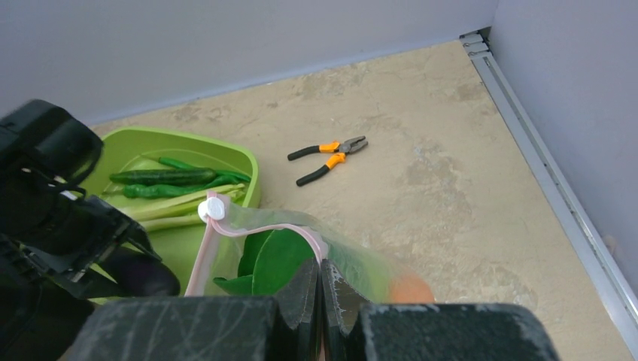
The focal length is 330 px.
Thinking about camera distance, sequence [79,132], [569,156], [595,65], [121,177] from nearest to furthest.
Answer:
[79,132], [595,65], [569,156], [121,177]

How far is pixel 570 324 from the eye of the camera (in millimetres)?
385

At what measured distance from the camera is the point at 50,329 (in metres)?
0.44

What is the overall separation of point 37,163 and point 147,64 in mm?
448

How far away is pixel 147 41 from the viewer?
24.63 inches

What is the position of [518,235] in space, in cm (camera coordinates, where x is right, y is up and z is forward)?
(26.9, -7.1, 44.8)

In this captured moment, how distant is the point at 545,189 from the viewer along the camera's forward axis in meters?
0.48

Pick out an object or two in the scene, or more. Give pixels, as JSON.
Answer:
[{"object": "white slider", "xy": [212, 210]}]

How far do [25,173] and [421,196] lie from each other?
474mm

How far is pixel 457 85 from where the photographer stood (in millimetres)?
605

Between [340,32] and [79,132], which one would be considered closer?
[79,132]

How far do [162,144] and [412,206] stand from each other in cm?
46.2

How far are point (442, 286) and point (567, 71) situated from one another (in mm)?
368

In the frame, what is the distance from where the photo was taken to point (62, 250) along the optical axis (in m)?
0.34

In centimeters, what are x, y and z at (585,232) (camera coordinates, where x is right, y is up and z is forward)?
(36.6, -6.8, 45.3)

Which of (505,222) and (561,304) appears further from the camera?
(505,222)

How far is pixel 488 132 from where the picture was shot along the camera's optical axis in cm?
54.1

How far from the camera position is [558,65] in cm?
49.4
